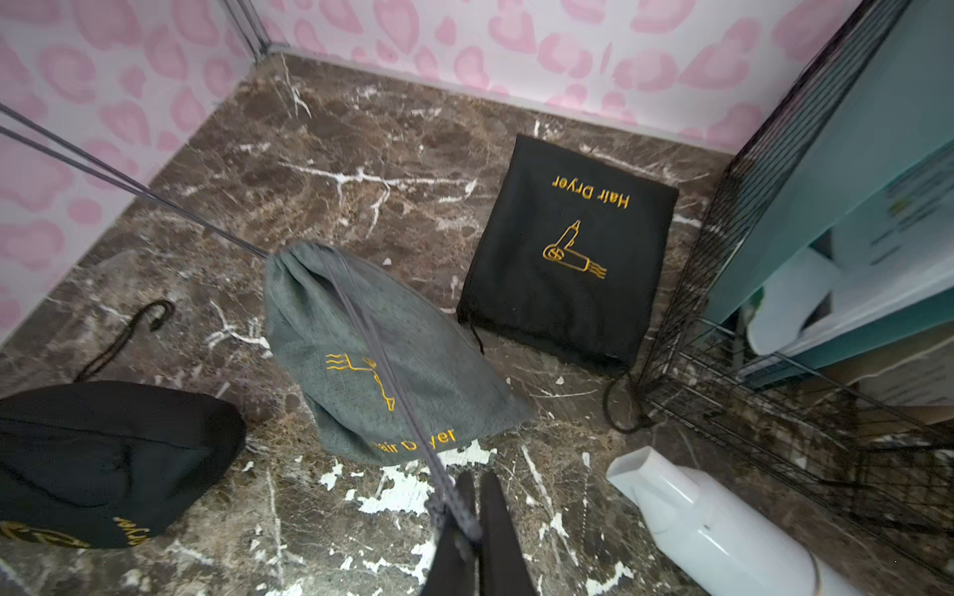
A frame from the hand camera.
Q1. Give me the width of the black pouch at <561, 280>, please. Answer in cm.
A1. about 19.2 cm

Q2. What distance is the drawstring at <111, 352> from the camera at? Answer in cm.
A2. about 36.4 cm

